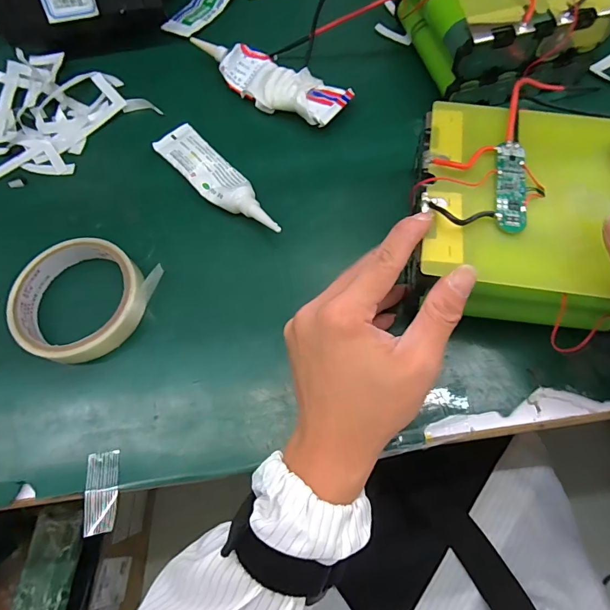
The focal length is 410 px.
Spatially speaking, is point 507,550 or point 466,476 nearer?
point 507,550

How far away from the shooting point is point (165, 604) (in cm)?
24.8

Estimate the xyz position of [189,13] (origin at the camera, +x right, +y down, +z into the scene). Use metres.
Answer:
(-0.124, -0.316, 0.434)

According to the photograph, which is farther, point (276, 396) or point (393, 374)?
point (276, 396)

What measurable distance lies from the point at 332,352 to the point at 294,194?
0.182 meters

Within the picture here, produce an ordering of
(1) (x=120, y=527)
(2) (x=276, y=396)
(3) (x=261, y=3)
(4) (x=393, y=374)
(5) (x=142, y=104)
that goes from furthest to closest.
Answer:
(1) (x=120, y=527) > (3) (x=261, y=3) > (5) (x=142, y=104) > (2) (x=276, y=396) > (4) (x=393, y=374)

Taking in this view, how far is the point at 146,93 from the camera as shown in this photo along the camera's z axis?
0.395 meters

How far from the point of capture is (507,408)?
27.1 cm

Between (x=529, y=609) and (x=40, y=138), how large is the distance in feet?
1.921

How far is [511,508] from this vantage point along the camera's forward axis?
0.388m

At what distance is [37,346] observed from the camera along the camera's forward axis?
297mm

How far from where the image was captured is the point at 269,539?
0.719 ft

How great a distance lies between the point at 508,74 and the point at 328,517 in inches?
14.61

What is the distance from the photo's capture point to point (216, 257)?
1.077ft

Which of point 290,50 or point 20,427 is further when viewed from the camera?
point 290,50

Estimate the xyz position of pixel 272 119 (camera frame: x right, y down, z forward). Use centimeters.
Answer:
(-3.0, -17.5, 37.8)

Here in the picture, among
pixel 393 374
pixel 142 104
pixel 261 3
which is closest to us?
pixel 393 374

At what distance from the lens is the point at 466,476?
41.0 cm

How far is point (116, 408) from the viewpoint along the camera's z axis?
295mm

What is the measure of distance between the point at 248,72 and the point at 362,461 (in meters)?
0.360

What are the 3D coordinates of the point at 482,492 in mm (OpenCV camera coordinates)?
(179, 187, 412)

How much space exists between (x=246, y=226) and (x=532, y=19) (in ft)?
0.905

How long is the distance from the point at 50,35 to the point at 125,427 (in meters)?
0.400
